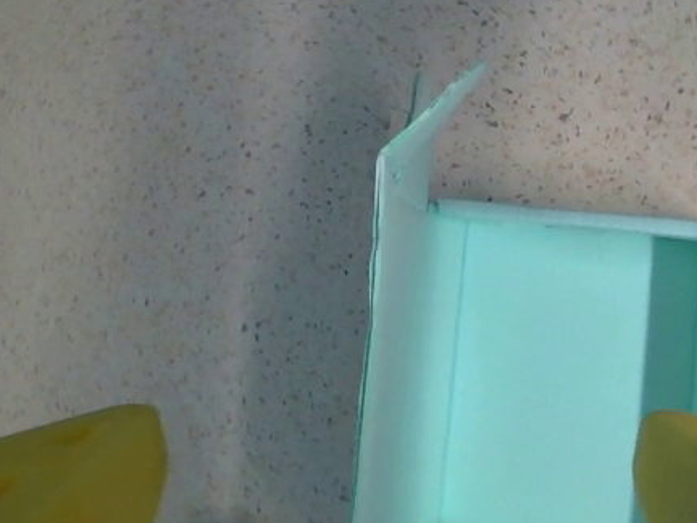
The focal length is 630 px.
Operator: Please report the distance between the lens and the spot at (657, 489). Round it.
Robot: approx. 9 cm
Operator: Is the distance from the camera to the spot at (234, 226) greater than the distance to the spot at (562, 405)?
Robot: yes
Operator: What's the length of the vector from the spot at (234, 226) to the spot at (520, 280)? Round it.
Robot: approx. 16 cm
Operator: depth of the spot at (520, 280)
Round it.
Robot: approx. 27 cm
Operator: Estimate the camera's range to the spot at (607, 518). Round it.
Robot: approx. 26 cm
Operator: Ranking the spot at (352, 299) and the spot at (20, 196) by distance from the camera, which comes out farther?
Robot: the spot at (20, 196)
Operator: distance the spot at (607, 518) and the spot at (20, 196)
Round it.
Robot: approx. 39 cm
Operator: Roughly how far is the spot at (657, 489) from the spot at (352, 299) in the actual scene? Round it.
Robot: approx. 23 cm
